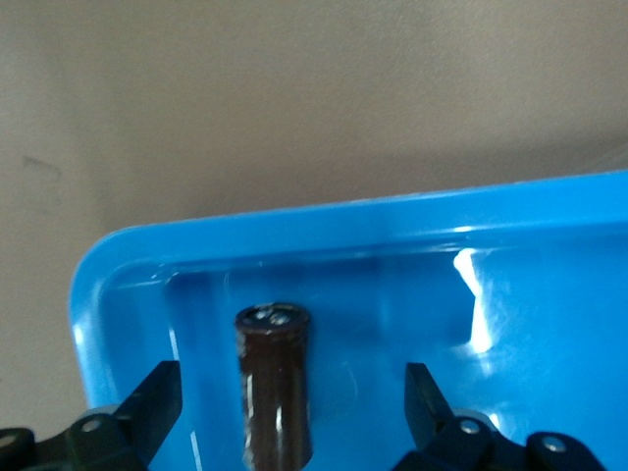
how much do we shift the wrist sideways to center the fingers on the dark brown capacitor 5 mm left
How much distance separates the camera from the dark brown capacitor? Approx. 140 mm
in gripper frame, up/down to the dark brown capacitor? 11 mm up
